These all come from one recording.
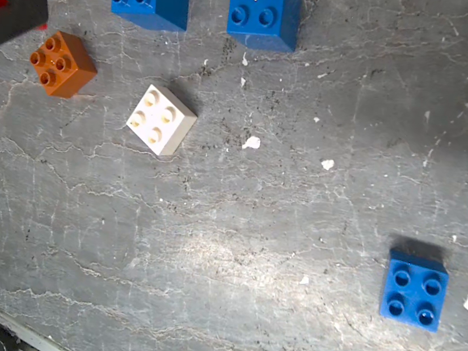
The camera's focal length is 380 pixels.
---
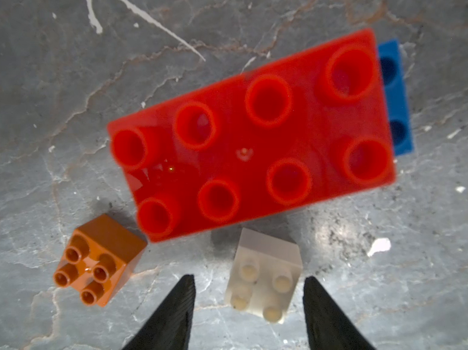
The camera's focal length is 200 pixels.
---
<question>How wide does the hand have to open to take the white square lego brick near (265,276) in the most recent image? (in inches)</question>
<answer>About 1.2 in</answer>
